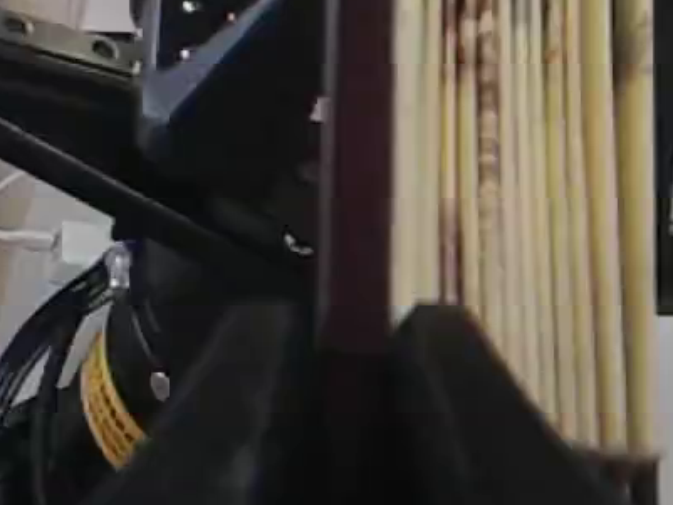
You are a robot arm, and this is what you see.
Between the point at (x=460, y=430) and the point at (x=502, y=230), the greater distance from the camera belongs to the point at (x=502, y=230).
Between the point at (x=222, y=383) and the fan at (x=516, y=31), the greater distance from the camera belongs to the fan at (x=516, y=31).
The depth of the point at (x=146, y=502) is 9 cm.
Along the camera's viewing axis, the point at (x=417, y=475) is 9 cm out.
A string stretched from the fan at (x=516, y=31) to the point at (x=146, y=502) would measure 6 cm.
